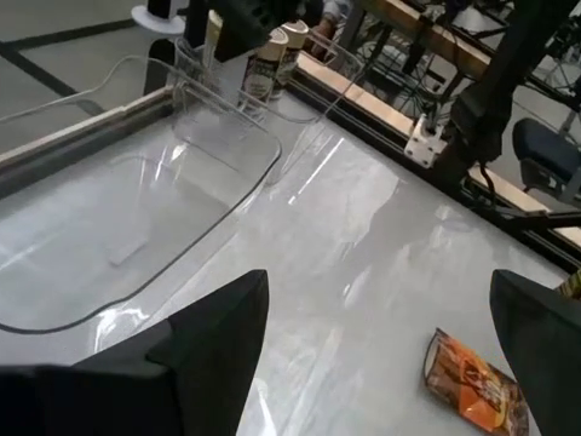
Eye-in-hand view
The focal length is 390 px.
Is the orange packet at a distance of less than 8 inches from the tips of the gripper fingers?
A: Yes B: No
B
